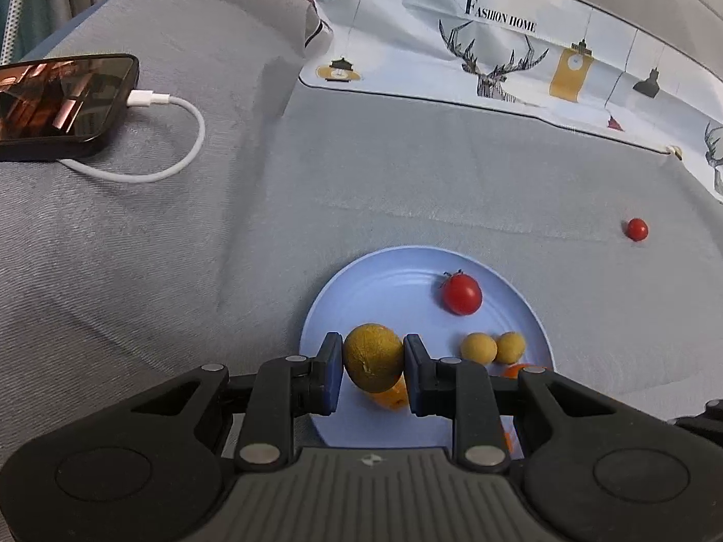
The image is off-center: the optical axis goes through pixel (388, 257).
What is the position of the phone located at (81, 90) in m, measured from the camera along the axes x right, y down, z forward?
(-0.152, -0.082, 0.141)
